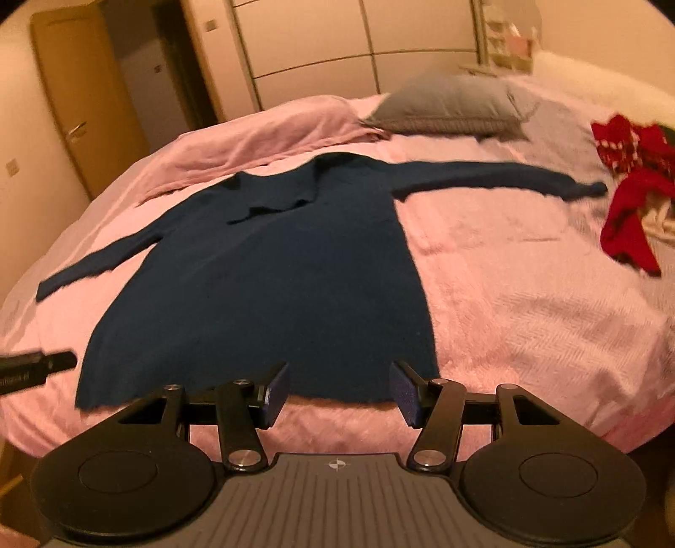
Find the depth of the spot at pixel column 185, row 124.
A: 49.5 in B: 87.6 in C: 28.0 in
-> B
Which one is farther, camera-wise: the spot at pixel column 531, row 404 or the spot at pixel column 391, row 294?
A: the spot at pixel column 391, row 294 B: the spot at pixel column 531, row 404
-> A
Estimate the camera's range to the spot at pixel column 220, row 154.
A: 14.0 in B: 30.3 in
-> B
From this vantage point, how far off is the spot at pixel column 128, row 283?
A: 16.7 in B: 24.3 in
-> A
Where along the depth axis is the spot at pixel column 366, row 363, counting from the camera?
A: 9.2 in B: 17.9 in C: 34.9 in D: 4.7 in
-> A
